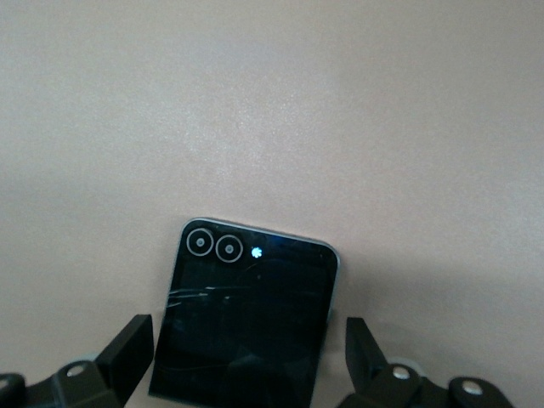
Less than 30 centimeters from the camera: is that where pixel (236,257) is?
(a) Yes (b) No
a
Does pixel (58,201) lie beyond 30 centimeters of the camera?
(a) No (b) Yes
a
Pixel (242,205) — depth?
(a) 10.8 centimeters (b) 15.9 centimeters (c) 7.4 centimeters
b
i need the depth for pixel (314,20)
(a) 15.9 centimeters (b) 5.1 centimeters (c) 10.9 centimeters (d) 7.5 centimeters
a
How far off is pixel (49,141) from whoever took this picture?
(a) 34.0 centimeters (b) 16.6 centimeters
b
Depth of pixel (287,218) from the viewer?
(a) 8.3 centimeters (b) 15.7 centimeters
b
Range to pixel (303,174)?
(a) 43.5 centimeters (b) 15.7 centimeters (c) 26.2 centimeters (d) 72.4 centimeters
b
